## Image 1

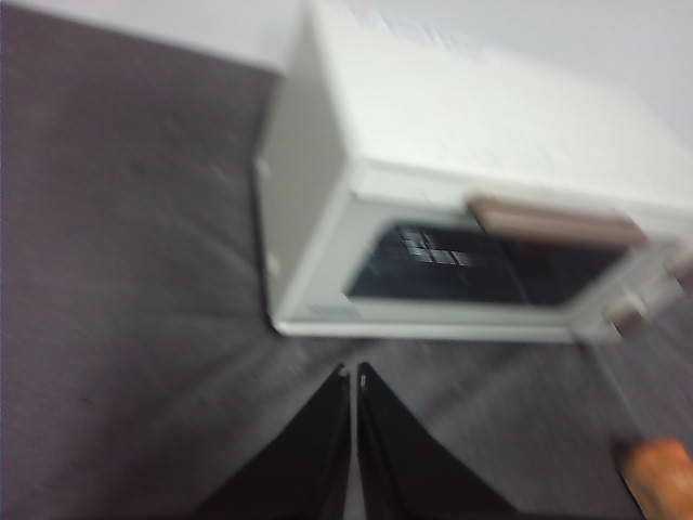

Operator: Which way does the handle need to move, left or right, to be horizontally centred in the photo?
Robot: left
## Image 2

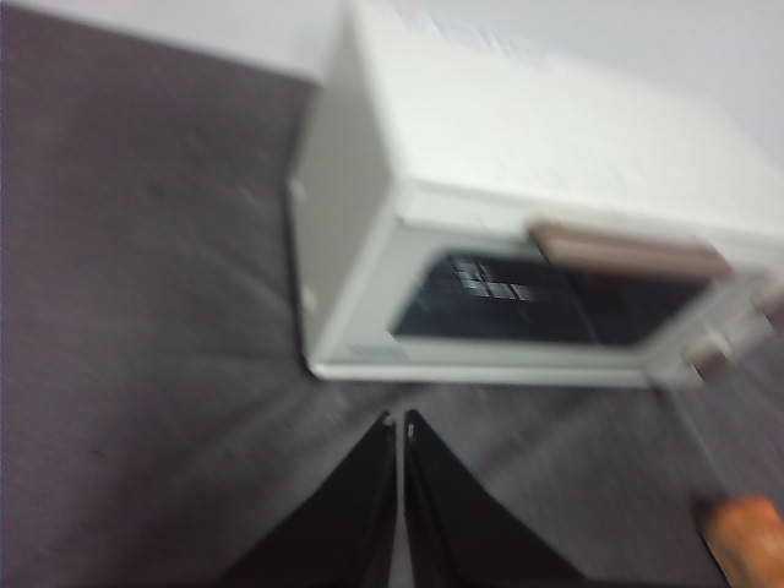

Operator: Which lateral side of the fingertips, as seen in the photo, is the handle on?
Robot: right
